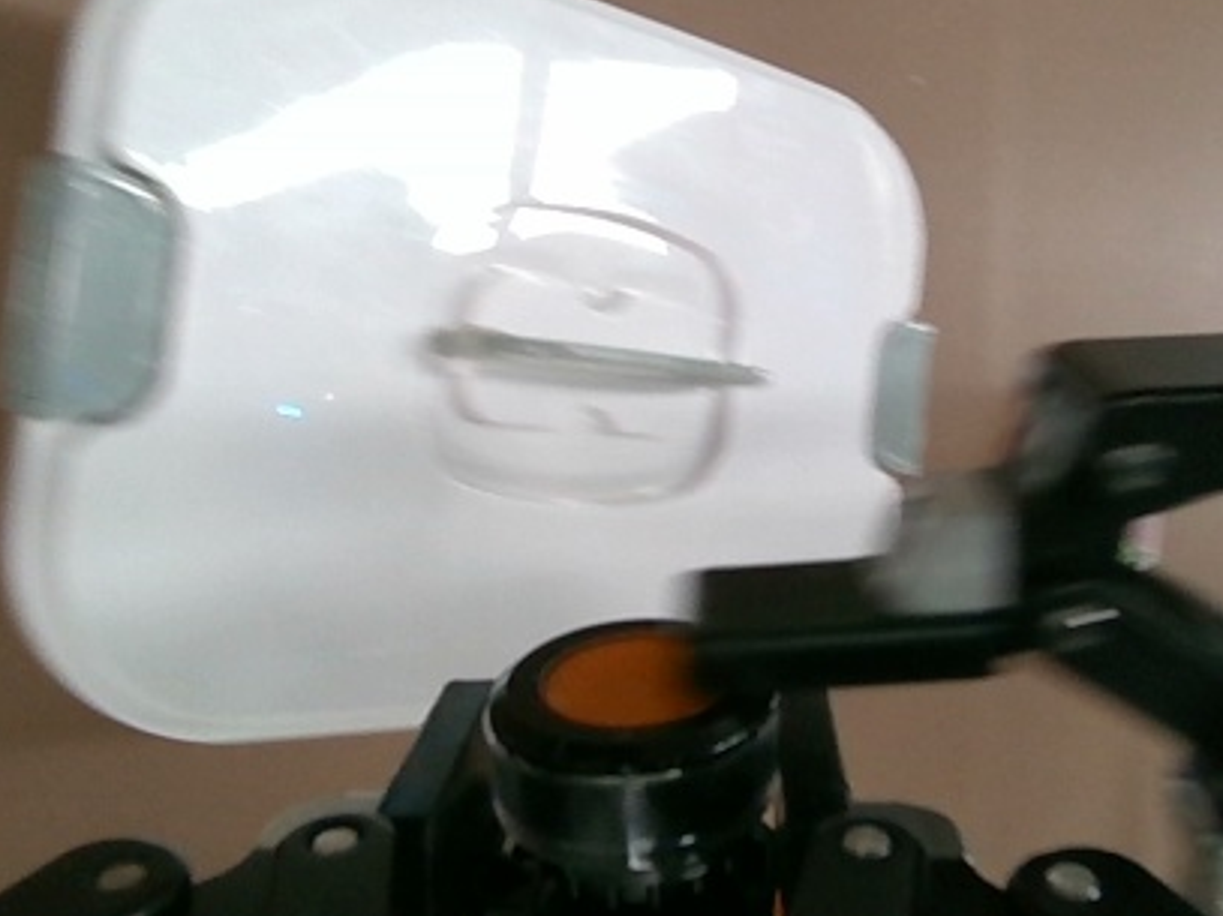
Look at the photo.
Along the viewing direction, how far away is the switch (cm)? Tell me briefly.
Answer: The depth of the switch is 13 centimeters.
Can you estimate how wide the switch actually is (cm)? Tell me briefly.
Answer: The real-world width of the switch is close to 3 centimeters.
